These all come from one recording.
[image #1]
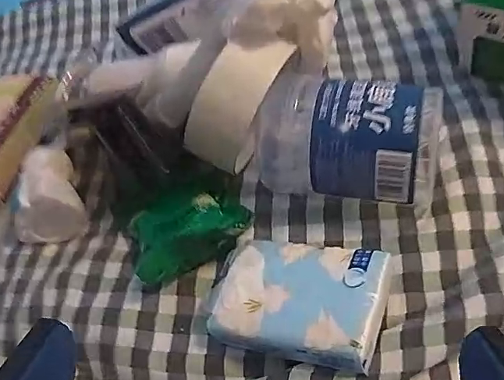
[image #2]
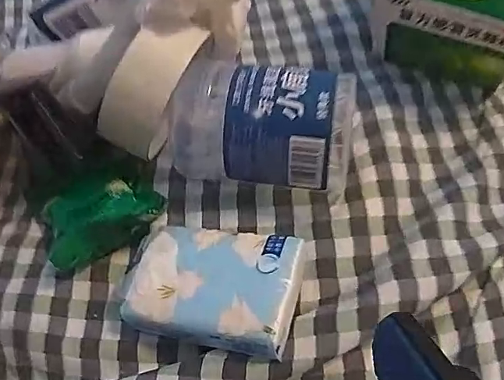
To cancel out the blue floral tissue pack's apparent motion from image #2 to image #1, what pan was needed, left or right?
right
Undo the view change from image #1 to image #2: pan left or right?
left
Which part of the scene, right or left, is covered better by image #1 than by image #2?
left
